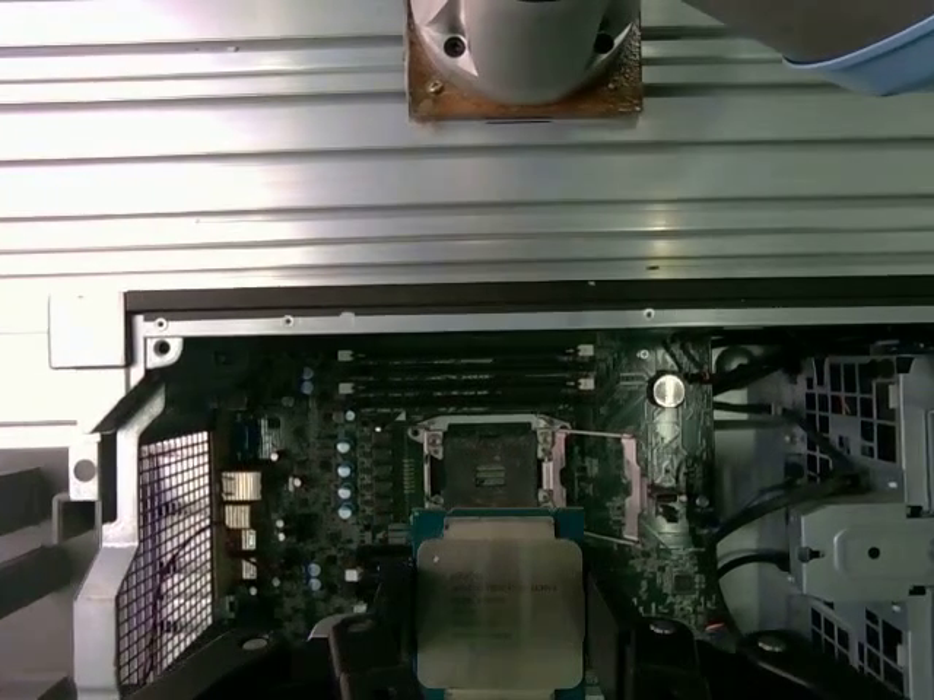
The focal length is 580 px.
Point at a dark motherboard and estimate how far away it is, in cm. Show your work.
Pixel: (332, 451)
Edge pixels: (224, 490), (712, 478)
Apparent size = sqrt((712 - 224)^2 + (490 - 478)^2) = 488 px
Real size ≈ 30.0 cm
Depth = focal length * real size / apparent size = 580 * 30.0 / 488 = 35.7 cm
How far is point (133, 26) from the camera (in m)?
0.397
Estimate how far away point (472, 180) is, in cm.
39.4
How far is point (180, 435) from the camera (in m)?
0.297
